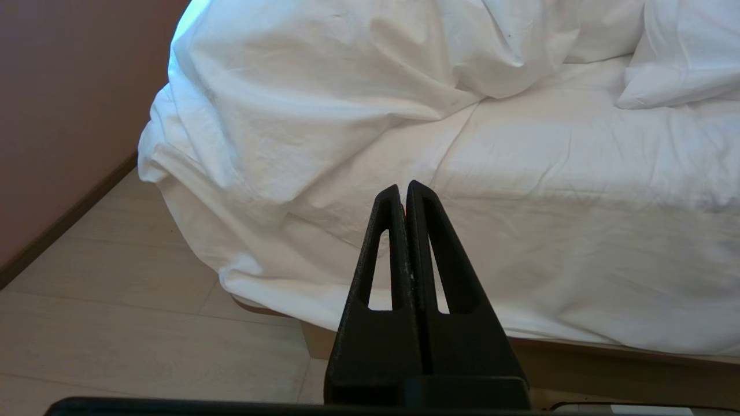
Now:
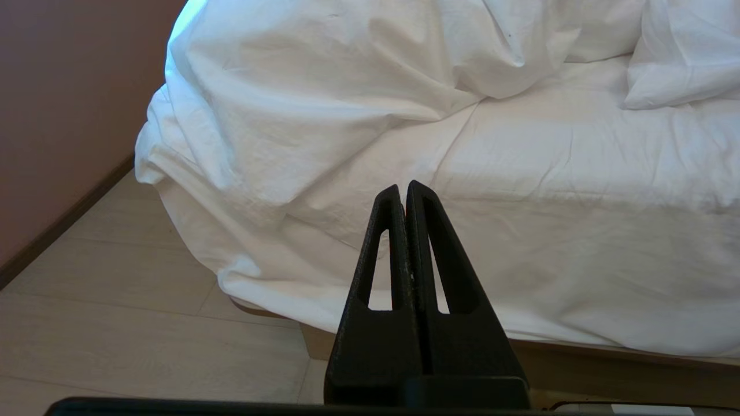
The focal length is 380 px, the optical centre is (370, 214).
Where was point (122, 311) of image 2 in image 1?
[124, 309]
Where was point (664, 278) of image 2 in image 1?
[662, 277]
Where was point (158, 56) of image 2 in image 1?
[160, 56]
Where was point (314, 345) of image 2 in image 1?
[314, 343]
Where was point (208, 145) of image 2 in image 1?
[211, 144]
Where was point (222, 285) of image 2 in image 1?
[224, 284]
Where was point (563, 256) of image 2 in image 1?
[562, 254]
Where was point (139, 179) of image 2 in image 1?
[142, 177]
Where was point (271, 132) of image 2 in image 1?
[273, 131]
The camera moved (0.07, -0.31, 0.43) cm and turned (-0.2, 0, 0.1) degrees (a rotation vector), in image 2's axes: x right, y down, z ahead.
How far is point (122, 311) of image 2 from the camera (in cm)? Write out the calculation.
Match in image 1: (124, 309)
Lens distortion: small
Without the rotation = (124, 309) rotated by (0.2, 0, -0.1) degrees = (124, 308)
Shift in y = 308 - 311 = -3 px, too small to triangulate
Depth by eye ≈ 92.9 cm
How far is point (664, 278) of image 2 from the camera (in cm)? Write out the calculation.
Match in image 1: (662, 277)
Lens distortion: small
Without the rotation = (662, 277) rotated by (0.2, 0, -0.1) degrees = (662, 275)
Shift in y = 275 - 278 = -3 px, too small to triangulate
Depth by eye ≈ 41.8 cm
